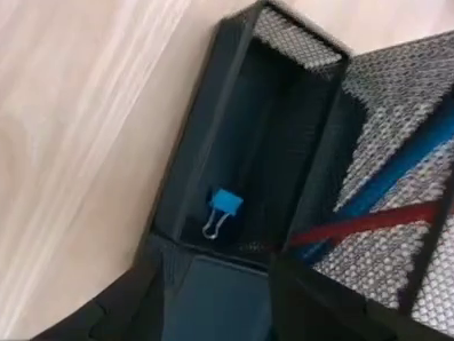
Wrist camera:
Along the tool's pointing axis, how far past the tip is the clip located at (x=220, y=211)? (Unit: cm) Round it. Tell me briefly.
Answer: About 8 centimetres, forward only.
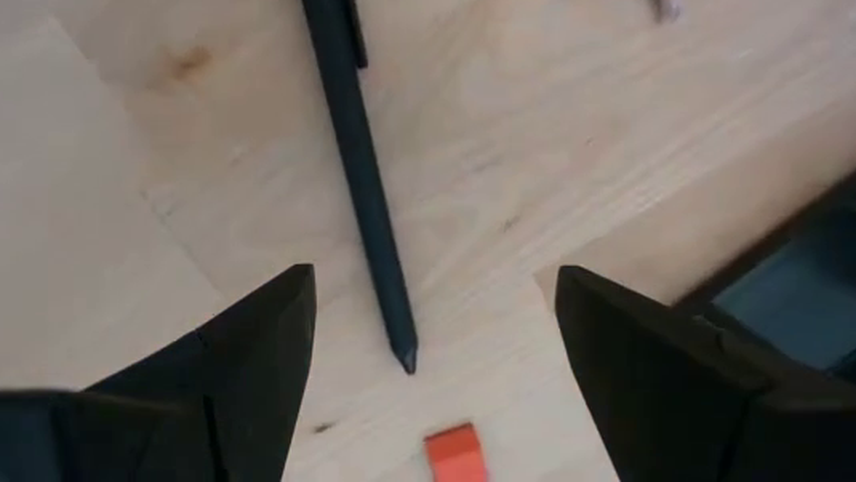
Along the tool's pointing axis, how far past the tip is the small red eraser located at (x=453, y=455)? (Unit: cm) Round it. Tell me briefly.
Answer: About 6 centimetres, forward only.
